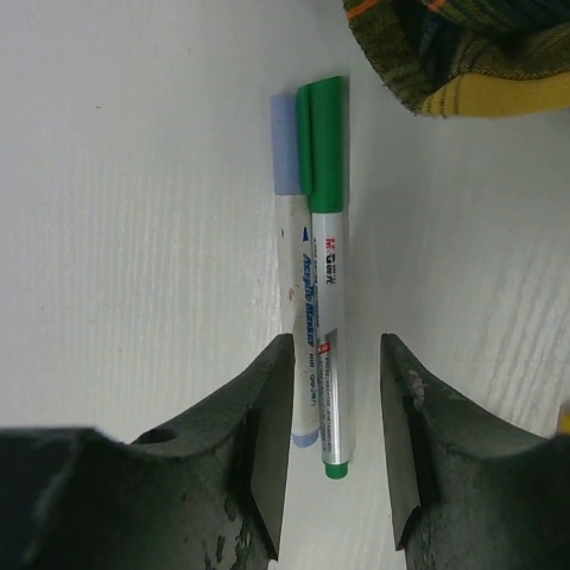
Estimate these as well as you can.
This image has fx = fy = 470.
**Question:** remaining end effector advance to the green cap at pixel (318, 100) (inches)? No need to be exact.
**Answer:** 2 in more.

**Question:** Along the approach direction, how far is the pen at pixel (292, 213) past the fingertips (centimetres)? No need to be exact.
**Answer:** Around 3 cm to go.

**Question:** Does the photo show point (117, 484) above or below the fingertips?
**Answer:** In the photo, point (117, 484) is below the fingertips.

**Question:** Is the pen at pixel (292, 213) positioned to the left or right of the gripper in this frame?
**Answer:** Left.

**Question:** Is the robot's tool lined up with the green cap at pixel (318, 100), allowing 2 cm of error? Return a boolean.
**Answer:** false

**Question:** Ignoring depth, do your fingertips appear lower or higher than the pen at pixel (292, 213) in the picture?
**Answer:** In the picture, the fingertips appear lower than the pen at pixel (292, 213).

